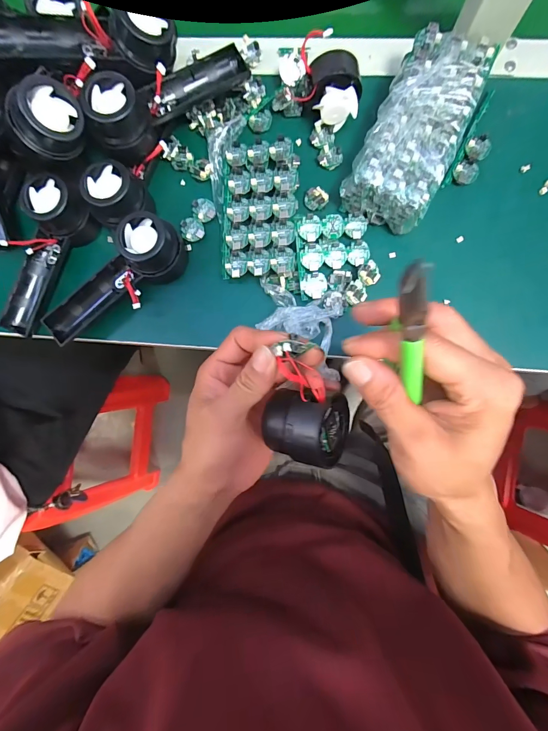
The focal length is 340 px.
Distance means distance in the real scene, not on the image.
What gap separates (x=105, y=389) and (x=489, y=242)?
0.615 metres

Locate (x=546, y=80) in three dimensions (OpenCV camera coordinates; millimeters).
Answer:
(272, -284, 337)

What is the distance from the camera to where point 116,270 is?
345mm

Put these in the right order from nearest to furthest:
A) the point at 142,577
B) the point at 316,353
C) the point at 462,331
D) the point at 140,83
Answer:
the point at 462,331 < the point at 316,353 < the point at 142,577 < the point at 140,83

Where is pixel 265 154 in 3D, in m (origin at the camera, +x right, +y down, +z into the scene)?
(-0.009, -0.215, 0.344)

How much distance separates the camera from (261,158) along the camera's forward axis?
34.5 cm

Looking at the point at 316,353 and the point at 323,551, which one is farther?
the point at 323,551

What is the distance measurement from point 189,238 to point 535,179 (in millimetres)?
354

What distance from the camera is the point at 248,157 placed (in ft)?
1.140

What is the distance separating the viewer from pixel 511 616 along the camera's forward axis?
26.4 cm

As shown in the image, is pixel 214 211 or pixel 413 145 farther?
pixel 214 211

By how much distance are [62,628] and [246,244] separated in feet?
1.212

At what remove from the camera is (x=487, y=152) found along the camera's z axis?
0.336 meters

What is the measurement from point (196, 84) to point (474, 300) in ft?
1.162

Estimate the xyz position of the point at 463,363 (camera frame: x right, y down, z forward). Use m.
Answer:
(0.100, -0.001, 0.177)

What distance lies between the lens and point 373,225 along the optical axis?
0.345 meters

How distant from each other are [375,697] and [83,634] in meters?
0.223

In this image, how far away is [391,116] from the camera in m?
0.305

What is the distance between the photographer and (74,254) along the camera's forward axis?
1.231 feet

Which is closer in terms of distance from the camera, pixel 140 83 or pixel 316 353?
pixel 316 353

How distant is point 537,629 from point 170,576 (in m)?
0.296

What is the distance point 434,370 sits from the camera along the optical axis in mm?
184

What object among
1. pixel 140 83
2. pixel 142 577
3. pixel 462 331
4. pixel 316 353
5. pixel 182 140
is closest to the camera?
pixel 462 331
